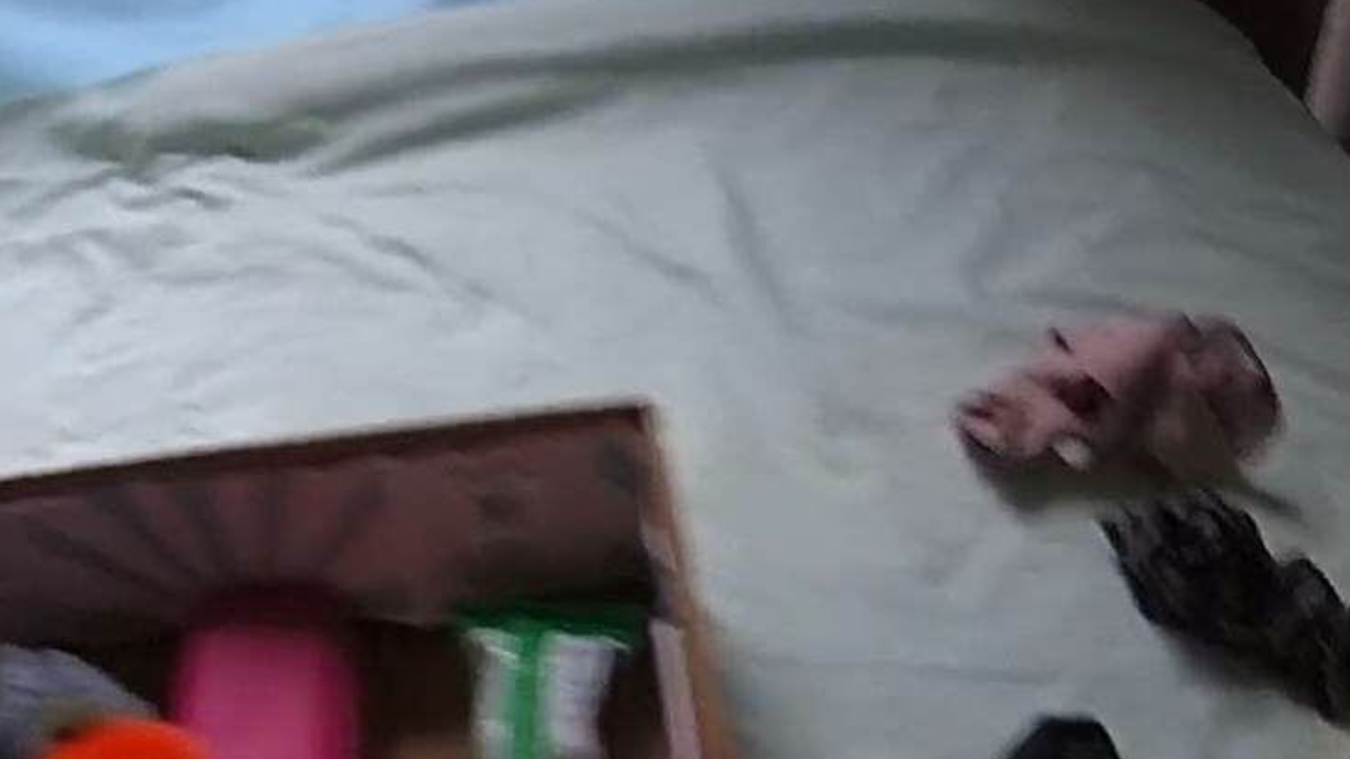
Prompt: If this photo were printed as a transparency, would the pink pouch appear on the left or right when viewed face-up?
Response: Left

Prompt: After img = np.fliplr(img), which side of the pink pouch is the pink scrunchie @ (1125, 386) on, right or left?
Response: Left

Prompt: Suppose a bug flipped the camera feed horizontally. Would the dark patterned scrunchie @ (1245, 599) then show up to the left or right of the green packet @ (543, 756)?
Response: Left

Prompt: Panning a tight window horizontally from the pink scrunchie @ (1125, 386) toward the green packet @ (543, 756): is that a pan to the left or right?
Response: Left

Prompt: Sweeping upward from the bottom border of the picture, would the dark patterned scrunchie @ (1245, 599) be reached before the pink pouch?
Response: No

